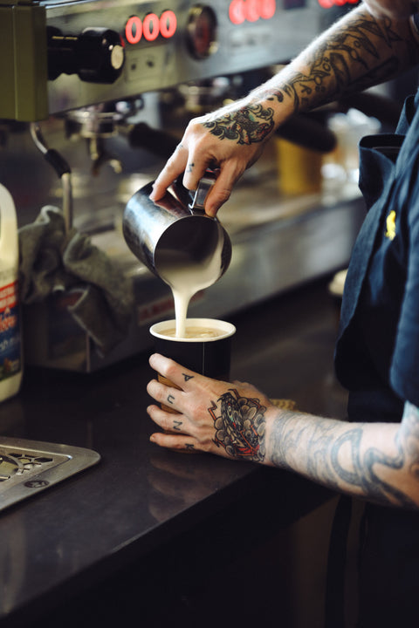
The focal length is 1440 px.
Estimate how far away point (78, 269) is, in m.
1.695
